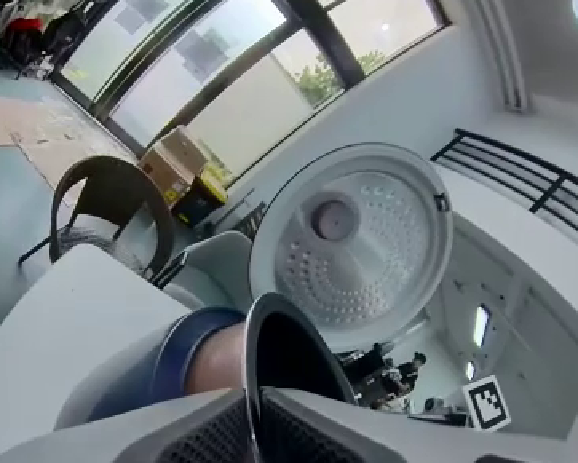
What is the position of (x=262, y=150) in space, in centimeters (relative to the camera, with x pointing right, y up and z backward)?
(-36.4, 117.9, -350.7)

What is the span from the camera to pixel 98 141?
2357 mm

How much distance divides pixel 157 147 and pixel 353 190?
2566mm

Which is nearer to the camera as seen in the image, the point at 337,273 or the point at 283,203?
the point at 283,203

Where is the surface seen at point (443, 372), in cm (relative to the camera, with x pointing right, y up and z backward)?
(454.3, -381.1, -575.6)

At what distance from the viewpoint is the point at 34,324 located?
8.52 inches

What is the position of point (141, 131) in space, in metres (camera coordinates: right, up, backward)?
(-1.954, 1.437, -2.905)

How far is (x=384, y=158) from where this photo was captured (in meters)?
0.272

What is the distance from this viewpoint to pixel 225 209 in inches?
123.43

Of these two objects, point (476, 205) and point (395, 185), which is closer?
point (395, 185)

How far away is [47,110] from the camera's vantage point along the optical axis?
70.14 inches

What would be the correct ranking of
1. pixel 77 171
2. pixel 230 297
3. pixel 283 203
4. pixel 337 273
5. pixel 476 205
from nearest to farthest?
pixel 283 203, pixel 337 273, pixel 77 171, pixel 230 297, pixel 476 205

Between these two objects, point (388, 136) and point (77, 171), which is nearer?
point (77, 171)

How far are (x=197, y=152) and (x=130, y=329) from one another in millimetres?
2720

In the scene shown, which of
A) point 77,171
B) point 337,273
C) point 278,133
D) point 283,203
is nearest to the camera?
point 283,203

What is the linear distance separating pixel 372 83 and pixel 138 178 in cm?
342.9

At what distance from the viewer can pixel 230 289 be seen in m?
1.306

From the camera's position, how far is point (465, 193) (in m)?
2.718

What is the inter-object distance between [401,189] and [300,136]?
3214 mm

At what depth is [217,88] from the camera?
9.699ft

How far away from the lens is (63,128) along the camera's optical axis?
6.223 feet

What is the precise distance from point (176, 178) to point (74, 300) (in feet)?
7.418

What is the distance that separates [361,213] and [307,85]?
3587 millimetres
